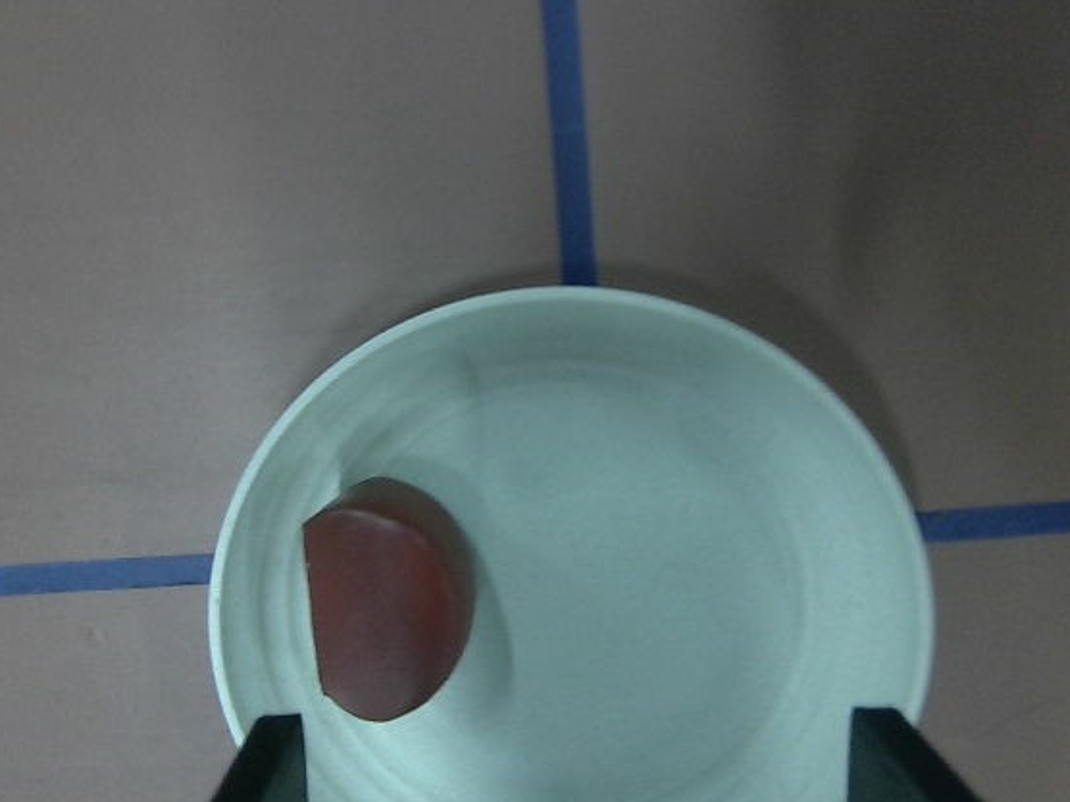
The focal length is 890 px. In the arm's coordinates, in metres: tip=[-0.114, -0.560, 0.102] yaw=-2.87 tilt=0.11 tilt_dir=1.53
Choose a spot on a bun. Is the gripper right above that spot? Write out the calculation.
Bun: at (385, 604)
Going straight down, the gripper lands at: (555, 537)
Offset right in the picture ≈ -0.044 m
Offset up in the picture ≈ -0.003 m
Picture right, in the arm's axes = (cos(yaw), sin(yaw)) = (cos(-2.87), sin(-2.87)) = (-0.963, -0.268)
Picture up, in the arm's axes = (-sin(yaw), cos(yaw)) = (0.268, -0.963)
Move = offset right * picture right + offset up * picture up = -0.044 * (-0.963, -0.268) + (-0.003) * (0.268, -0.963) = (0.042, 0.015) m
Target = tip + move = (-0.114, -0.560) + (0.042, 0.015) = (-0.072, -0.545) m
Length of the move = sqrt(0.042^2 + 0.015^2) = 0.045 m
Lined up (within 0.02 m)? 0.045 >= 0.02, so no
